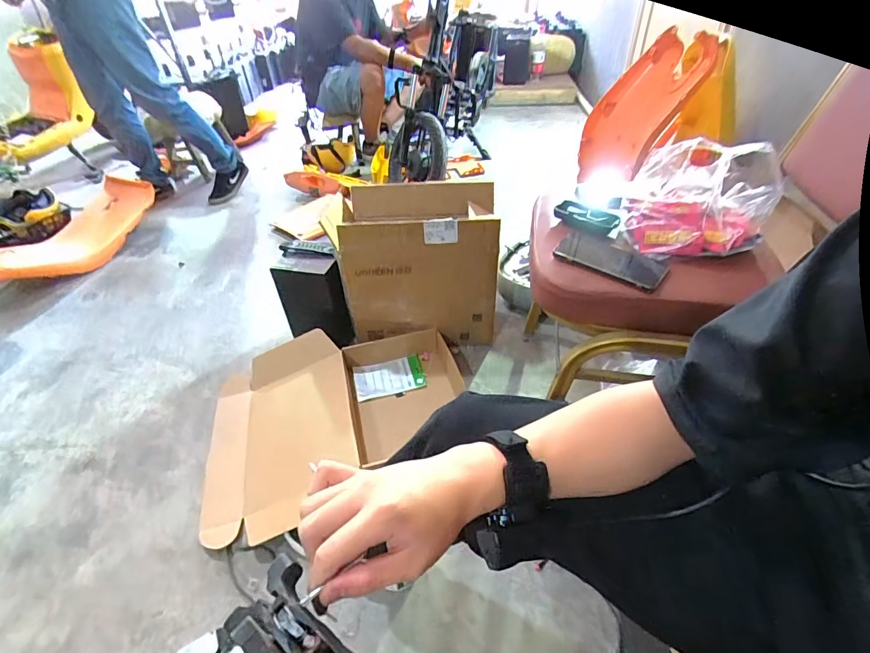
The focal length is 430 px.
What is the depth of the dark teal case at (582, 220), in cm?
76.3
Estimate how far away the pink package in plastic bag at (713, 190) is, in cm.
68.5
